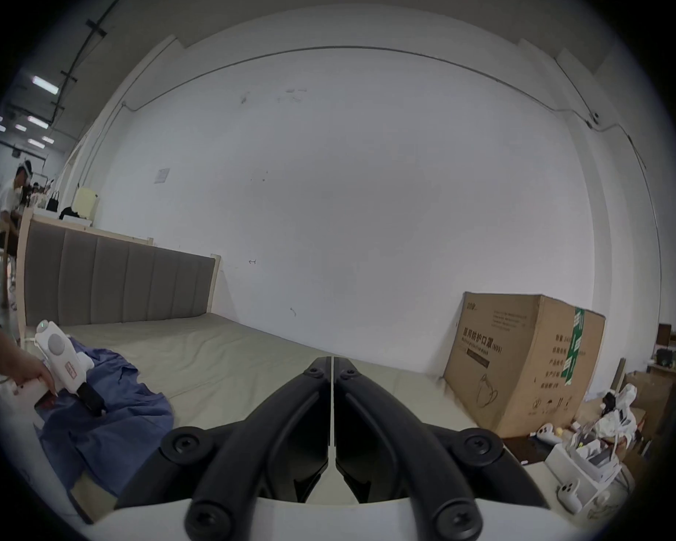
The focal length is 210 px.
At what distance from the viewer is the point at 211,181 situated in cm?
133.3

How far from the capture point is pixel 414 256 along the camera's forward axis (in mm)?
1095

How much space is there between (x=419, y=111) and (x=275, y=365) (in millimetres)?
1787

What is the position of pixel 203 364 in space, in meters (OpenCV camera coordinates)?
(-0.462, 0.323, 0.571)

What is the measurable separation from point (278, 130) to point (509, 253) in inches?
70.05

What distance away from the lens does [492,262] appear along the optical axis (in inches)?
40.12

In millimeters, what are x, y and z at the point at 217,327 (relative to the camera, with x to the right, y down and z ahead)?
(-650, 307, 981)

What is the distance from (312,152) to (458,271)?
1162mm

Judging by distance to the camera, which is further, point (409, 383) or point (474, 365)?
point (409, 383)

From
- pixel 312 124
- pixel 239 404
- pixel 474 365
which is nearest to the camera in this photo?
pixel 239 404

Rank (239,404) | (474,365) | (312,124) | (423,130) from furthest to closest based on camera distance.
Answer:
1. (312,124)
2. (423,130)
3. (474,365)
4. (239,404)

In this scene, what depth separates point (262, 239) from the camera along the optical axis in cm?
122.8

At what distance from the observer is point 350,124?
121.2cm

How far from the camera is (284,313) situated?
117.0 cm

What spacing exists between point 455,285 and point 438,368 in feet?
1.590

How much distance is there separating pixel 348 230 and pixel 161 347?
106.0cm

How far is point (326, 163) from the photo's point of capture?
3.970 feet

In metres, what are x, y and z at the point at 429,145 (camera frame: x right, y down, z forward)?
(0.599, -0.809, 1.122)

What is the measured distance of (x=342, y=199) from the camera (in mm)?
1175

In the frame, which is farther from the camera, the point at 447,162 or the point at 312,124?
the point at 312,124

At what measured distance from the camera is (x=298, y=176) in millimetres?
1229

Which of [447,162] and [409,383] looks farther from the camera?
[447,162]

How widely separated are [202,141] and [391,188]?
171.9 centimetres
